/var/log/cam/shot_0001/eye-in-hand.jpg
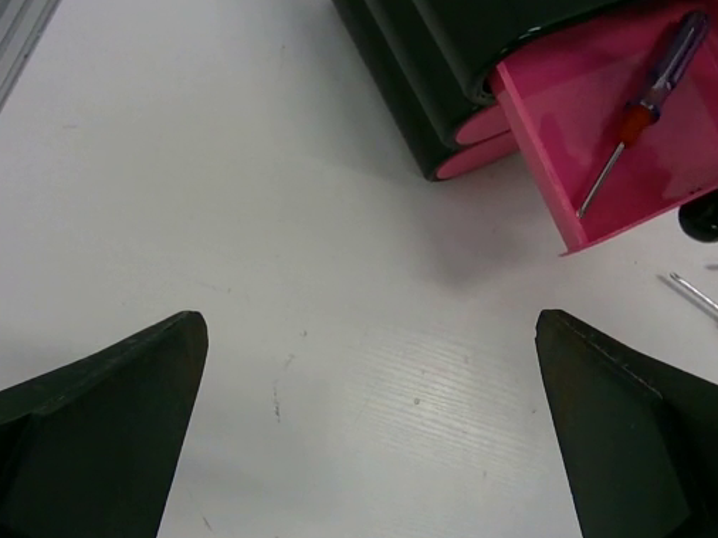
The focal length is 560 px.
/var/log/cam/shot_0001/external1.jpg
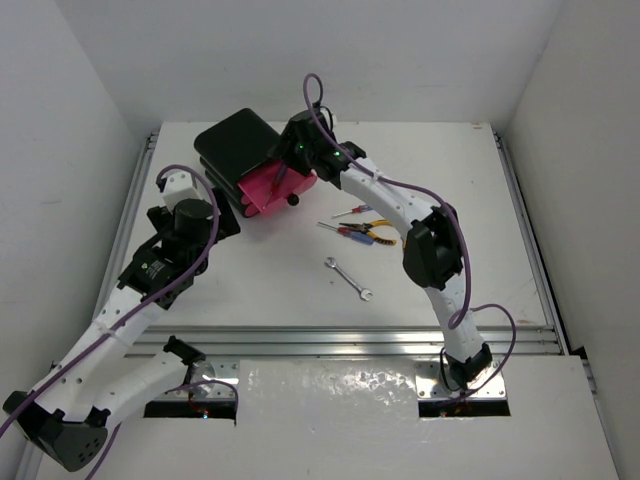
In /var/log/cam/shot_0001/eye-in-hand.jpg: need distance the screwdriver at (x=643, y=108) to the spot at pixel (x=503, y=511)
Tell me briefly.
About 27 cm apart.
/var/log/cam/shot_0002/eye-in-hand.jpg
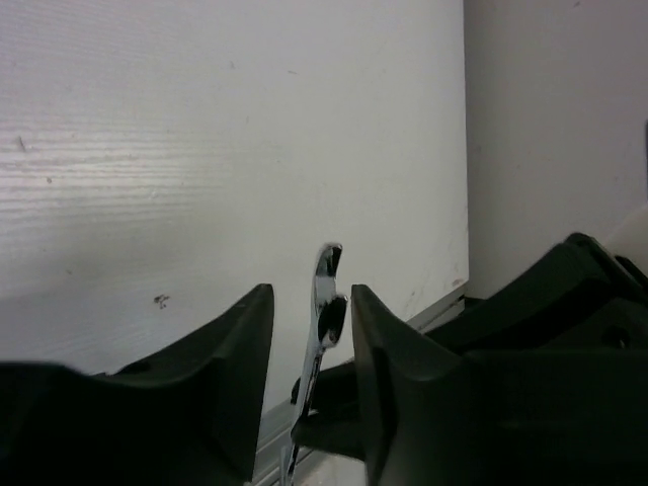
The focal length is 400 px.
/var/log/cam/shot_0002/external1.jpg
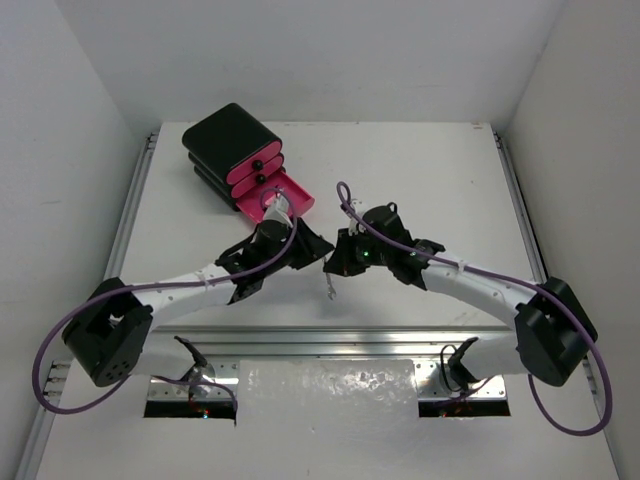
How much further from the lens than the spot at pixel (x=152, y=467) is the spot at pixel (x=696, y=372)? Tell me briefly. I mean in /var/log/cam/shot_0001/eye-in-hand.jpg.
Depth difference is 29 cm.
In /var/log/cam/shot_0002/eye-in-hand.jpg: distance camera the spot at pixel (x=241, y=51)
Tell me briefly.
29 cm.
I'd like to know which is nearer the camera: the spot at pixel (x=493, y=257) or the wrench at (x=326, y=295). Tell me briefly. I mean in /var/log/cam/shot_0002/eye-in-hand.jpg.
The wrench at (x=326, y=295) is nearer the lens.
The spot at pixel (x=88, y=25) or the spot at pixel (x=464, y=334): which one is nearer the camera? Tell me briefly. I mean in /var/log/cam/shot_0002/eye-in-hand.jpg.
The spot at pixel (x=464, y=334) sits closer.
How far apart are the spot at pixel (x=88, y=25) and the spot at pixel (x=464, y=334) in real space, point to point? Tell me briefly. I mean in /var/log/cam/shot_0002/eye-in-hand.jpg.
Around 24 cm.
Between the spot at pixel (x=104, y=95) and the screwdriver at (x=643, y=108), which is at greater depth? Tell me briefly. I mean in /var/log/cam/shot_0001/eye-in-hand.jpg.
The spot at pixel (x=104, y=95) is further.
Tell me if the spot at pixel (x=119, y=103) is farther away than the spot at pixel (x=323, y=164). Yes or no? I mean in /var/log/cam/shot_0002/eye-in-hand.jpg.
No.
